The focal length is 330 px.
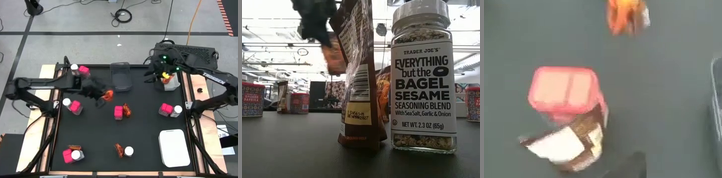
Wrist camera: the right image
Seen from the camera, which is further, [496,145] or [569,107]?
[496,145]

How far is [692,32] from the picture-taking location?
1.548 ft

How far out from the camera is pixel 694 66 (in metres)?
0.442

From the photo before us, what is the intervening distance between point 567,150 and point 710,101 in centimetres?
19.4

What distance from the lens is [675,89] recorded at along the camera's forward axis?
16.91 inches

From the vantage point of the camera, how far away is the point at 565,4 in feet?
1.744

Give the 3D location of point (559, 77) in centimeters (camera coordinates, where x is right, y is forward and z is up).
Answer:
(-4.4, 36.3, 1.2)

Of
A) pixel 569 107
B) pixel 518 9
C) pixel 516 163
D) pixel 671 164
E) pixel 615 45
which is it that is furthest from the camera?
pixel 518 9

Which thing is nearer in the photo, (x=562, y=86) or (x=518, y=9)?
(x=562, y=86)

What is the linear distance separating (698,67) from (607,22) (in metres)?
0.153

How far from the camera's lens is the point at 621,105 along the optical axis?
1.411ft

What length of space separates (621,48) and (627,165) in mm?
390

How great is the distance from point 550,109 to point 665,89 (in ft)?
0.523

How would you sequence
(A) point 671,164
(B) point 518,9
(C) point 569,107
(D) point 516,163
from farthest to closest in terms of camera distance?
(B) point 518,9, (D) point 516,163, (A) point 671,164, (C) point 569,107

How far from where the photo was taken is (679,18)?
48.8 cm

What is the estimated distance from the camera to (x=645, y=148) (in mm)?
395

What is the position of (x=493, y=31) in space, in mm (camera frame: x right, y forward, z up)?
(-156, 524, 83)

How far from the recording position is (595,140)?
1.173 ft

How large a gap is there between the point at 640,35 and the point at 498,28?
0.210m

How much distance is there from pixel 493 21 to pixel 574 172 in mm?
274

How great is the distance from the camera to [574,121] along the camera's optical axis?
1.008ft

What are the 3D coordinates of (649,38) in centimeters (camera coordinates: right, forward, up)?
(6.8, 47.7, 7.3)

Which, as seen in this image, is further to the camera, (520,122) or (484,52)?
(484,52)
